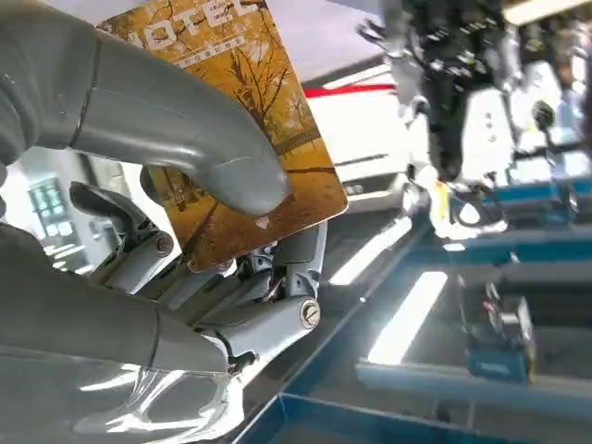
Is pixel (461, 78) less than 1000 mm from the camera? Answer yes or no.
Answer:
No
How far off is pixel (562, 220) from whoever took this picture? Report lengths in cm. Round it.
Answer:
397 cm
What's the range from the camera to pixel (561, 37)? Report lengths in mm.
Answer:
3762 mm
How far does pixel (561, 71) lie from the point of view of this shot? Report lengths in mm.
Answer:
3874 mm
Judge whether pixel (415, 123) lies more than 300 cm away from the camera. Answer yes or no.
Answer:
No
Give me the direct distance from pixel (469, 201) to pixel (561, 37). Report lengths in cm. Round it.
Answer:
289 cm
